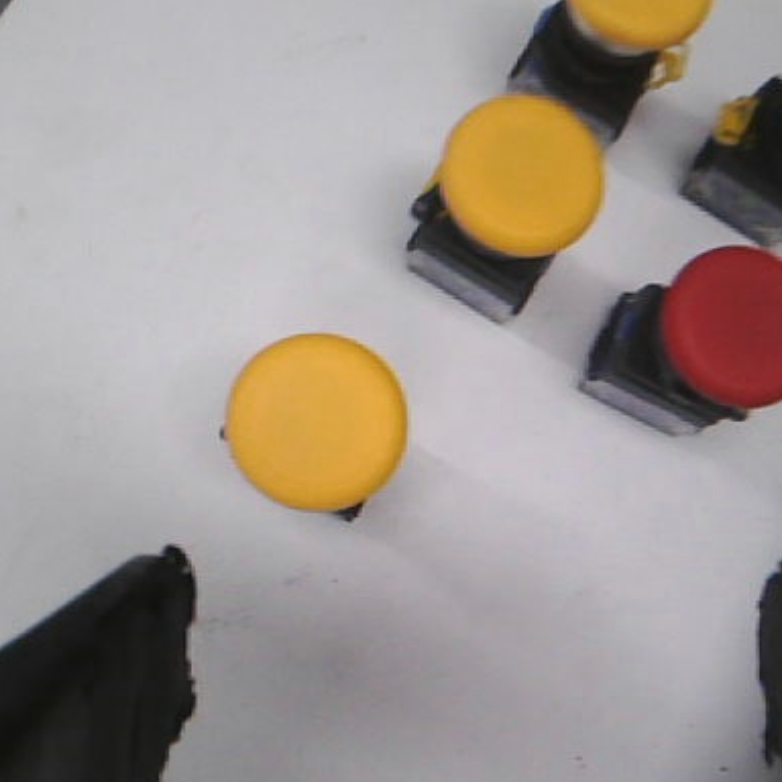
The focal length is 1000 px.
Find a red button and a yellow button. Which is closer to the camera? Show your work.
Red button: pixel (740, 314), depth ~ 23.3 cm
Yellow button: pixel (314, 430), depth ~ 20.9 cm
Compare the depths: 20.9 < 23.3
Closer to the camera: yellow button
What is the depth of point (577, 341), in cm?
30.3
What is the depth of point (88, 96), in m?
0.287
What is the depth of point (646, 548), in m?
0.298
